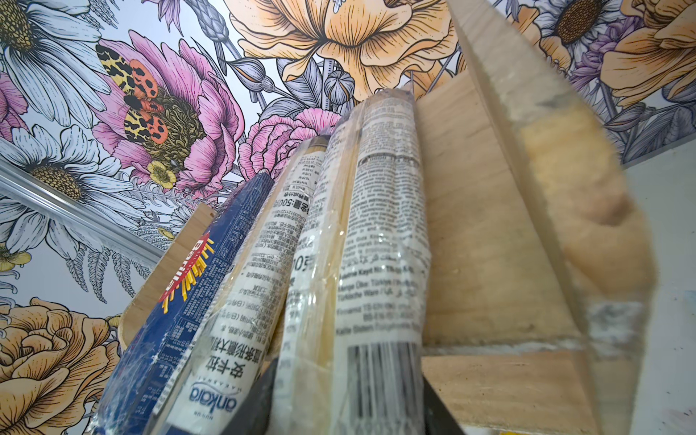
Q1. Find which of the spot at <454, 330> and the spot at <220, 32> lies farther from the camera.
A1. the spot at <220, 32>

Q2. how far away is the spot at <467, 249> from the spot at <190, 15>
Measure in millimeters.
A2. roughly 490 millimetres

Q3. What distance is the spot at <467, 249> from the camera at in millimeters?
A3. roughly 112 millimetres

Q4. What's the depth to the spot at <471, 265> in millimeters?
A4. roughly 107 millimetres

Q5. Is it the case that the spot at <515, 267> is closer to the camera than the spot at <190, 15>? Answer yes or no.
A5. yes

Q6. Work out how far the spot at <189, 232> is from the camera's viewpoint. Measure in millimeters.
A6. roughly 352 millimetres

